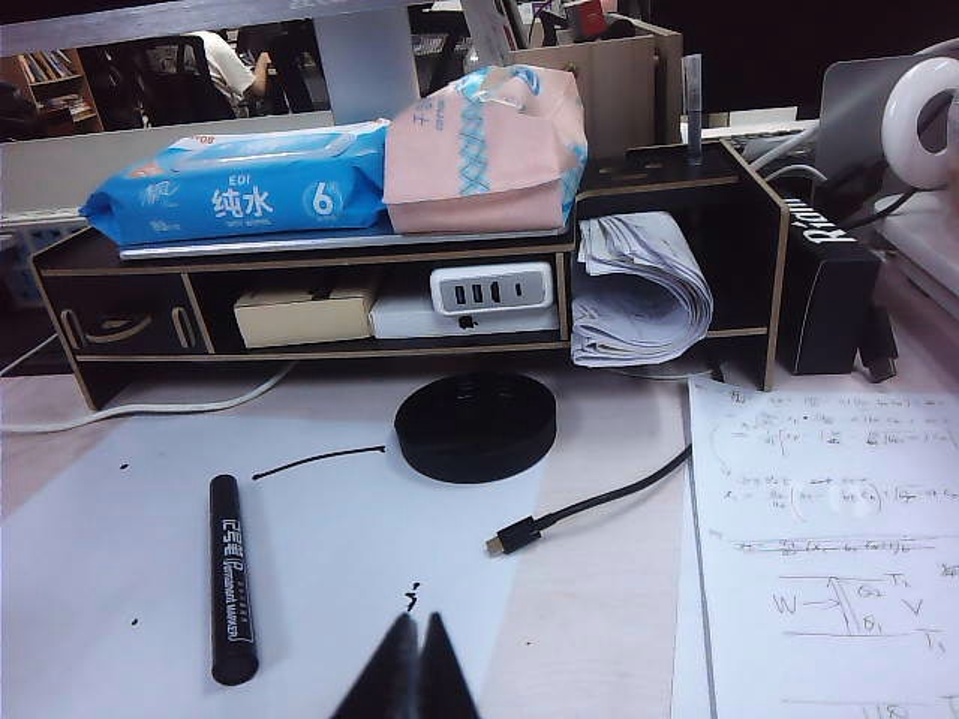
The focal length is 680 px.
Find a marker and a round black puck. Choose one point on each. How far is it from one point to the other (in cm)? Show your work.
Marker: pixel (230, 577), depth ≈ 31.7 cm
Round black puck: pixel (475, 426), depth ≈ 41.8 cm
Difference across the image ≈ 12.7 cm
Depth difference = 41.8 - 31.7 = 10.1 cm
Total distance = √(difference across the image² + depth difference²) = √(12.7² + 10.1²) = 16.2 cm
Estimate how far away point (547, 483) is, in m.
0.380
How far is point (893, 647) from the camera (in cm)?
26.5
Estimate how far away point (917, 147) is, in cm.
47.9
